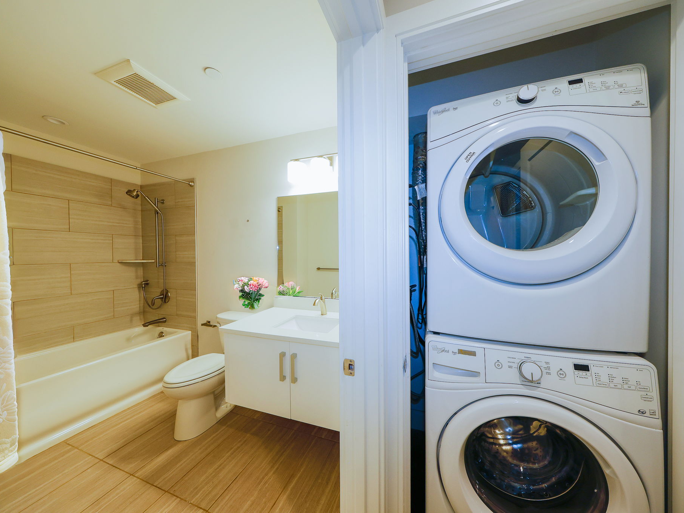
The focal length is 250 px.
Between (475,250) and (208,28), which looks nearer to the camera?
(475,250)

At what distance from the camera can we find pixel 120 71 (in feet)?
4.69

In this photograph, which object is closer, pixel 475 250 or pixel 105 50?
pixel 475 250

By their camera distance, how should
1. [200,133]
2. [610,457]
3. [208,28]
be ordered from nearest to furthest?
[610,457], [208,28], [200,133]

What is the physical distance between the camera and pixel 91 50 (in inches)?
51.3

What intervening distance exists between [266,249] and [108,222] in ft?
5.72

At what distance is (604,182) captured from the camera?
69 cm

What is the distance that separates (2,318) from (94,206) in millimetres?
1533

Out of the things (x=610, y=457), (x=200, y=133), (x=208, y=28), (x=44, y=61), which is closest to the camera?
(x=610, y=457)

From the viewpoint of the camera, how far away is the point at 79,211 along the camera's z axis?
2.39m

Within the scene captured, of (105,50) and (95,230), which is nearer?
(105,50)

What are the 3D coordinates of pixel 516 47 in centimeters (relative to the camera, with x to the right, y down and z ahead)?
(81, -97, 109)

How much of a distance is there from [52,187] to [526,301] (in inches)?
136

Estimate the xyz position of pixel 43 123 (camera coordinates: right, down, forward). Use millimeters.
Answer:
(-2272, -1024, 2031)

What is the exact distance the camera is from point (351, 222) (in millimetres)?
709

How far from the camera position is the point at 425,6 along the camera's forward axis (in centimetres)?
72

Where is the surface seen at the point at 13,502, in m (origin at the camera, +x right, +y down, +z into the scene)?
(-1.56, 1.17, 1.27)

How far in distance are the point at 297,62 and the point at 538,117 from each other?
122cm

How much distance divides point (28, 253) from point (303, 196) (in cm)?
223

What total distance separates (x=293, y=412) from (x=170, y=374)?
0.90 metres

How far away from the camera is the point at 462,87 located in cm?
118

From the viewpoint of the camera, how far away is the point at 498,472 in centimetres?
81

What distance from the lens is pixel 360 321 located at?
71 cm
